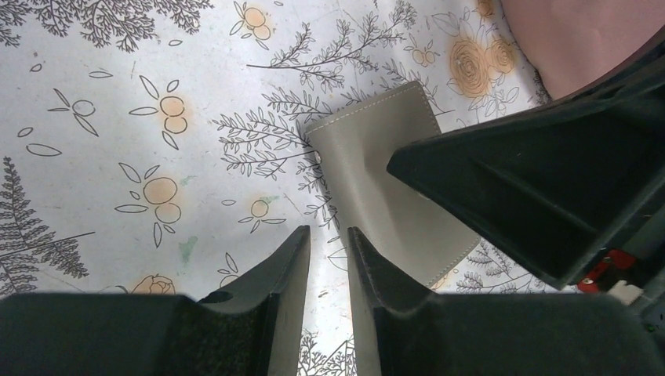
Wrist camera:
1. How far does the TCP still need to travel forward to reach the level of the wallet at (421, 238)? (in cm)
1.5 cm
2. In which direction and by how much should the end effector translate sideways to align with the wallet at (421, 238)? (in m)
right 0.049 m
